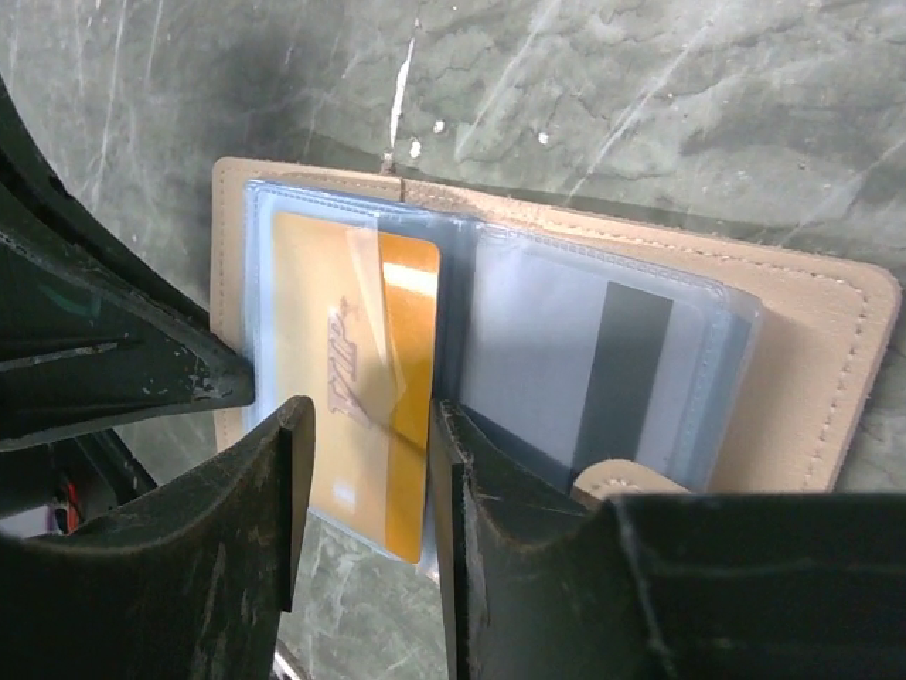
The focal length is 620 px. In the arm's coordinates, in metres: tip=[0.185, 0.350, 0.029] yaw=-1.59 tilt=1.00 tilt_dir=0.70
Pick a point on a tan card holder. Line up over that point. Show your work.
Tan card holder: pixel (831, 298)
Going straight down, the gripper lands at: (385, 409)
Offset right in the image ≈ 0.086 m
Offset up in the image ≈ 0.035 m
Image right, in the arm's axes = (cos(yaw), sin(yaw)) = (cos(-1.59), sin(-1.59)) = (-0.019, -1.000)
Image up, in the arm's axes = (-sin(yaw), cos(yaw)) = (1.000, -0.019)
Move = offset right · image right + offset up · image up = 0.086 · (-0.019, -1.000) + 0.035 · (1.000, -0.019) = (0.033, -0.087) m
Goal = tip + move = (0.185, 0.350) + (0.033, -0.087) = (0.218, 0.263) m
Distance to move = √(0.033² + (-0.087)²) = 0.093 m
Lined up already (within 0.02 m)? 0.093 ≥ 0.02, so no
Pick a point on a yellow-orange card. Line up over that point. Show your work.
Yellow-orange card: pixel (356, 275)
Going straight down, the gripper lands at: (385, 409)
Offset right in the image ≈ -0.008 m
Offset up in the image ≈ 0.033 m
Image right, in the arm's axes = (cos(yaw), sin(yaw)) = (cos(-1.59), sin(-1.59)) = (-0.019, -1.000)
Image up, in the arm's axes = (-sin(yaw), cos(yaw)) = (1.000, -0.019)
Move = offset right · image right + offset up · image up = -0.008 · (-0.019, -1.000) + 0.033 · (1.000, -0.019) = (0.033, 0.007) m
Goal = tip + move = (0.185, 0.350) + (0.033, 0.007) = (0.218, 0.357) m
Distance to move = √(0.033² + 0.007²) = 0.034 m
Lined up already (within 0.02 m)? 0.034 ≥ 0.02, so no
